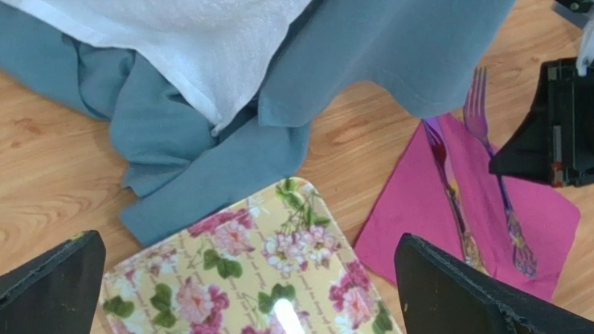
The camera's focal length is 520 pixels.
Rotating the image by a full turn, which half holds the utensil seen at (432, 137), right or left?
Answer: right
Which side of the frame should the arm head for if it wants to touch the napkin seen at (410, 209): left or right?
Answer: right
Was the camera aimed too far right to have the utensil seen at (432, 137) centred?
Answer: no
